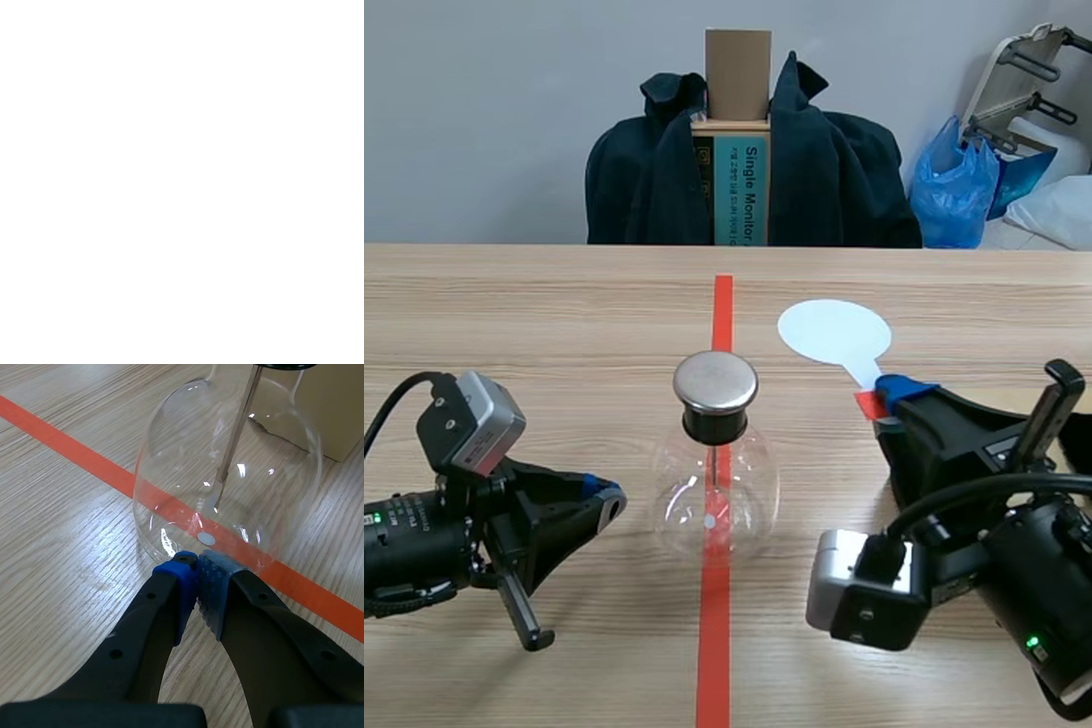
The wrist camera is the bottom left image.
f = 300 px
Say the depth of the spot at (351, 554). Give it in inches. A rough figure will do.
Approximately 8 in.
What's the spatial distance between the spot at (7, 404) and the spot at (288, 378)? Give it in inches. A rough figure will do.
~9 in
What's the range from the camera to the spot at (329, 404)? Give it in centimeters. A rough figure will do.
It's 24 cm away.
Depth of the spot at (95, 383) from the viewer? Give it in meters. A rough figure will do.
Somewhere near 0.29 m.
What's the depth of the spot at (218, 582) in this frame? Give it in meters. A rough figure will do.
Somewhere near 0.11 m.
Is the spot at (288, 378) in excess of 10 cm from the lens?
yep
